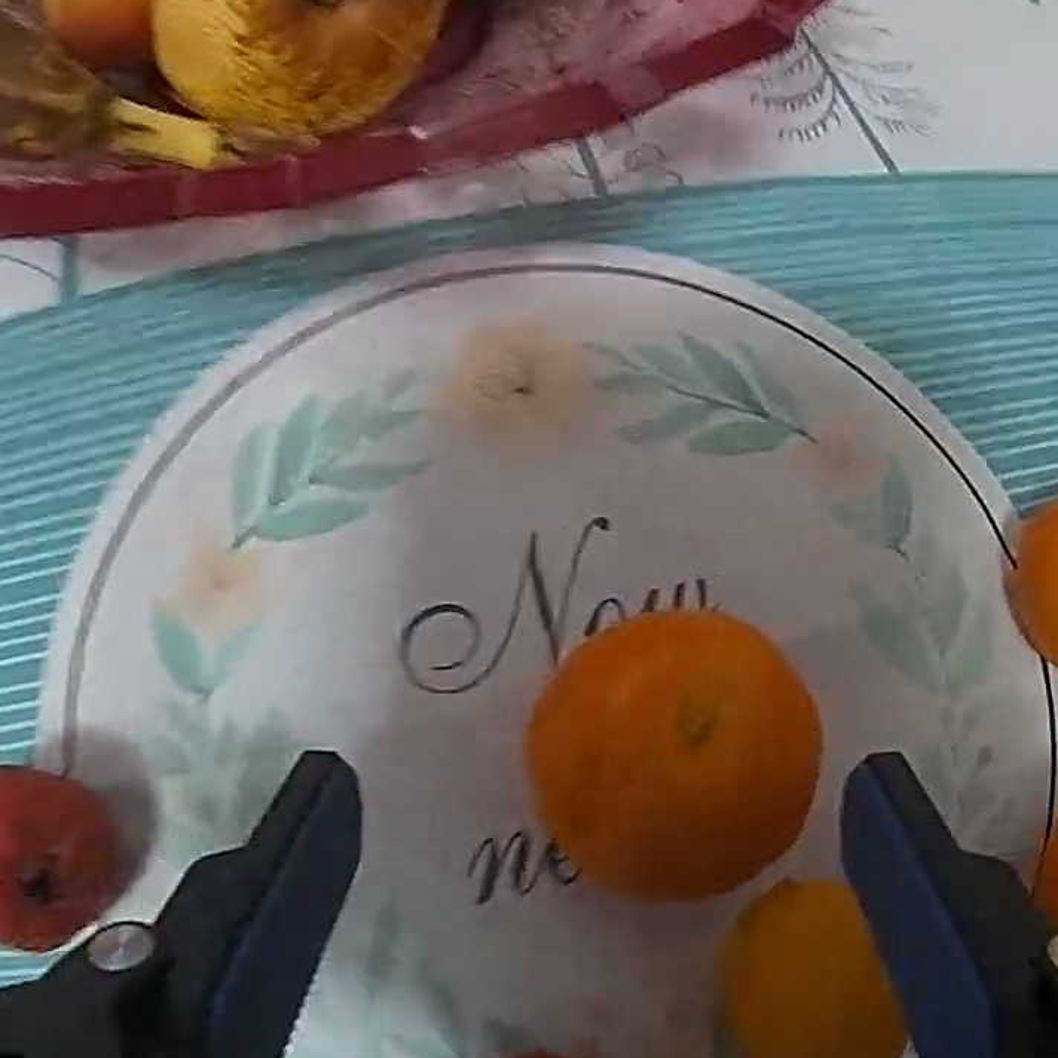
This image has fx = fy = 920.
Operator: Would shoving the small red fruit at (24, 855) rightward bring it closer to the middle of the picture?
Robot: yes
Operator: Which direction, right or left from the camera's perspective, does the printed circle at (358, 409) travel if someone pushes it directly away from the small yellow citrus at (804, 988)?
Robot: left
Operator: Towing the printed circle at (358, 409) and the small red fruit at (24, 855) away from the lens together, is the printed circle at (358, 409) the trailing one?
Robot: no
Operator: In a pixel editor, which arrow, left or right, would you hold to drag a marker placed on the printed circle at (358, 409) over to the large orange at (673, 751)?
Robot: right
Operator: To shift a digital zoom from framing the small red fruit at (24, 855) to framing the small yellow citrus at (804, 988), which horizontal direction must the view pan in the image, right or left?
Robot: right
